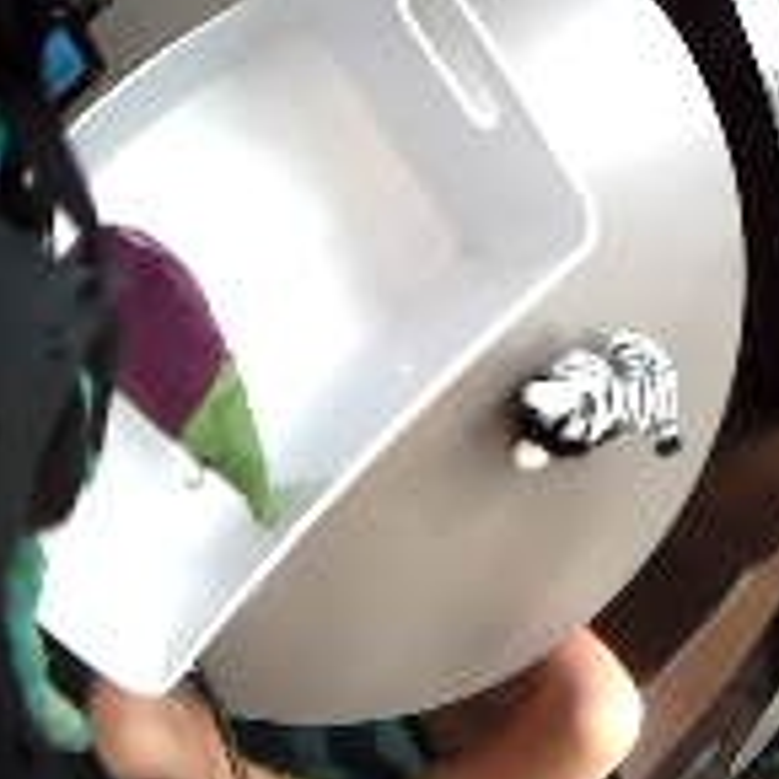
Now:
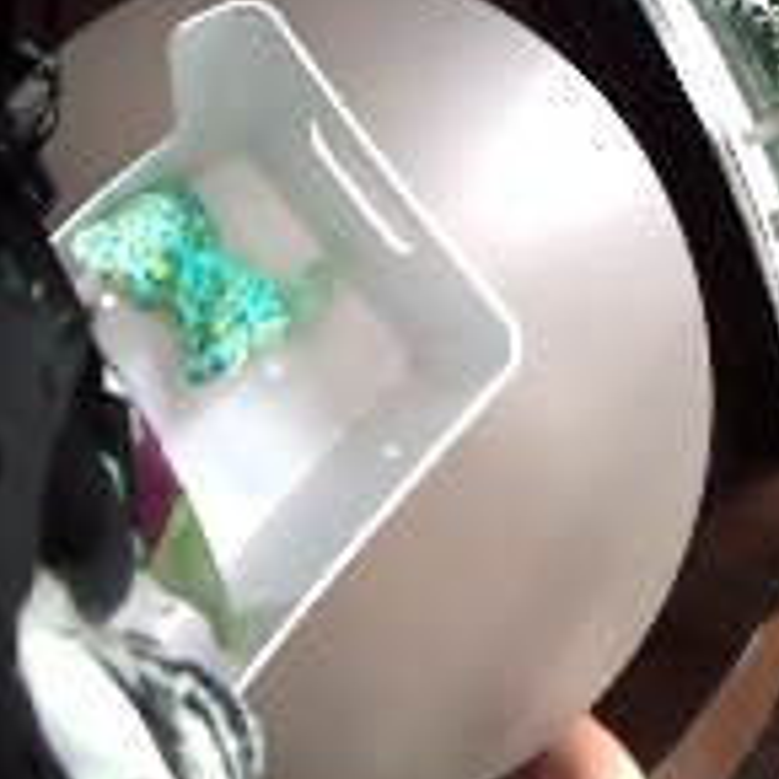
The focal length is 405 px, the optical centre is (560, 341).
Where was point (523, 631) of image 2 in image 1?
[539, 534]
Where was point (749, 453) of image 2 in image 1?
[759, 403]
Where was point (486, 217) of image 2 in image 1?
[547, 119]
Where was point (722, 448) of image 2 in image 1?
[732, 395]
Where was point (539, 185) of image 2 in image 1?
[601, 95]
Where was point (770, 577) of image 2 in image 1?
[764, 525]
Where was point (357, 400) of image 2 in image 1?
[408, 283]
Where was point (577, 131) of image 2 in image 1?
[642, 49]
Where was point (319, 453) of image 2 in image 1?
[367, 333]
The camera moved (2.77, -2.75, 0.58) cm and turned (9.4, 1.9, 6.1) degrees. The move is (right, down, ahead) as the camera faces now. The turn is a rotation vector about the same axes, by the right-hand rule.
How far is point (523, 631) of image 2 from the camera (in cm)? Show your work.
Same point in image 1: (539, 534)
Lens distortion: too large to triangulate
Depth by eye ~ 35.5 cm
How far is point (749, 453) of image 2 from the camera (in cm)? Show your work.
Same point in image 1: (759, 403)
Lens distortion: too large to triangulate
Depth by eye ~ 145.3 cm
